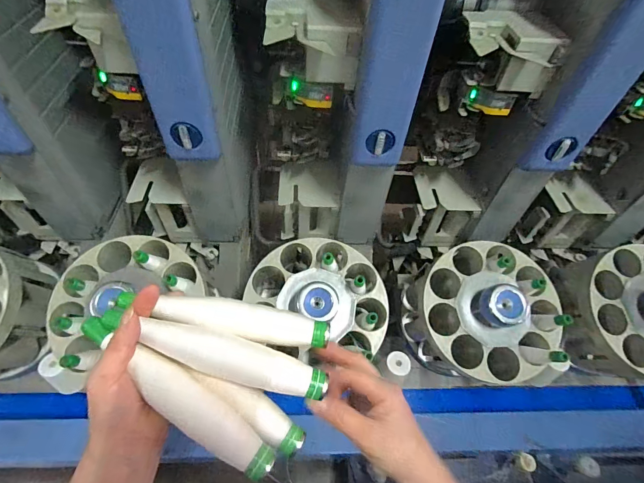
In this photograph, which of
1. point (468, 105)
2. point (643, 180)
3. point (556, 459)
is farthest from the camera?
point (556, 459)

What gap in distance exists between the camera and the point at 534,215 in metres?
0.83

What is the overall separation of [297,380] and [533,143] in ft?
1.80

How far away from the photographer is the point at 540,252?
0.88 m

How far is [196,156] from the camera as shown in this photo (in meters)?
0.57

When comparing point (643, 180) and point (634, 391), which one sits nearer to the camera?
point (643, 180)

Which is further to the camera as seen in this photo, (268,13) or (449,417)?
(449,417)

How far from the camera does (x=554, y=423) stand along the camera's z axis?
112.5 cm

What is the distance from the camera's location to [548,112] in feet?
1.81

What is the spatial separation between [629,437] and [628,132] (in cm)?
93.6

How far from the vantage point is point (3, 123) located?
0.53 metres

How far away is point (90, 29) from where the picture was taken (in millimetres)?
471

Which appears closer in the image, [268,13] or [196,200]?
[268,13]

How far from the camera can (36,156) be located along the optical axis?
59.0 centimetres

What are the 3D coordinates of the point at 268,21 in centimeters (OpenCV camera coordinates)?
(-7.8, -31.9, 51.3)

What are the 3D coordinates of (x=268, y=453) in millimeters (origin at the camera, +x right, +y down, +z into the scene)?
(-42, 168, 269)

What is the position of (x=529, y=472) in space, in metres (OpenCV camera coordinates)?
(0.584, 0.652, 0.962)

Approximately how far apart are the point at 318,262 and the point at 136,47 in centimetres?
40.3

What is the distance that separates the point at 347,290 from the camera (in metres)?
0.59

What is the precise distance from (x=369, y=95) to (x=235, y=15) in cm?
32.3

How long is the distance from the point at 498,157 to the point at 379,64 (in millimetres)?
330

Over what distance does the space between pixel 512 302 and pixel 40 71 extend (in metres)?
0.84

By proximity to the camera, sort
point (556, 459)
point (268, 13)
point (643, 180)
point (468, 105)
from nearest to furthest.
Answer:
point (268, 13)
point (468, 105)
point (643, 180)
point (556, 459)
